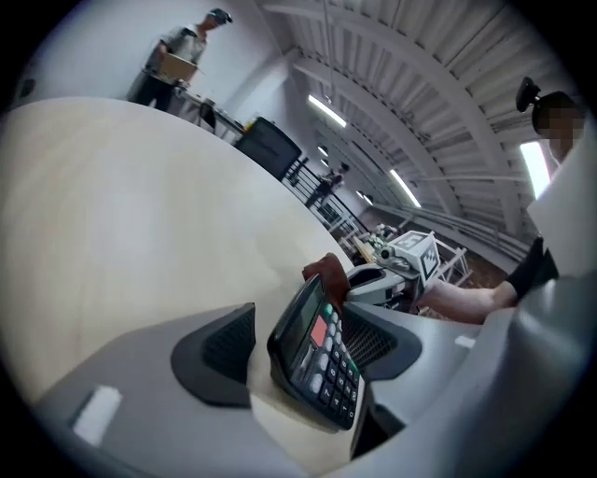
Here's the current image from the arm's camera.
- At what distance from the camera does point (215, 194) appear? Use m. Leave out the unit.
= 0.208
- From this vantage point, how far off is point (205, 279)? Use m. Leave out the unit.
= 0.112
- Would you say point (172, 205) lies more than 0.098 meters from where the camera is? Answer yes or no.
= yes
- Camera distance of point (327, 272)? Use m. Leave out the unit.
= 0.192
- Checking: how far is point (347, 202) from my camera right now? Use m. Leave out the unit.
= 4.682
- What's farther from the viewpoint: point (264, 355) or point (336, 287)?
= point (336, 287)
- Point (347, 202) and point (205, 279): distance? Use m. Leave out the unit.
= 5.062
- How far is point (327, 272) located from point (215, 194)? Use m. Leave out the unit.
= 0.215
